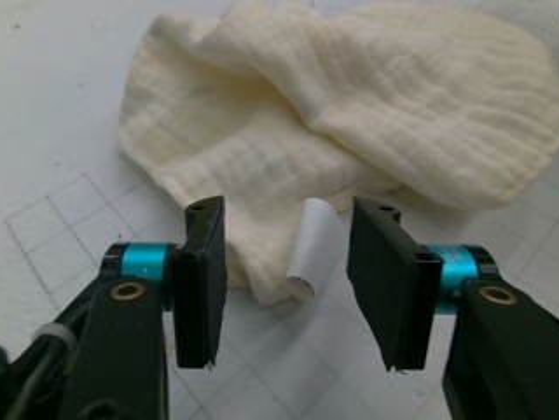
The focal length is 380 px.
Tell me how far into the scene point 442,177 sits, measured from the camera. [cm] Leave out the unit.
14.7

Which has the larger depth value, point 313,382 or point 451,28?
point 451,28

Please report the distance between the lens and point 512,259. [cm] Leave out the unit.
16.2

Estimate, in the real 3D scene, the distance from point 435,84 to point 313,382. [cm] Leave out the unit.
12.6

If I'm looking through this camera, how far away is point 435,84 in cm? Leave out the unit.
16.1

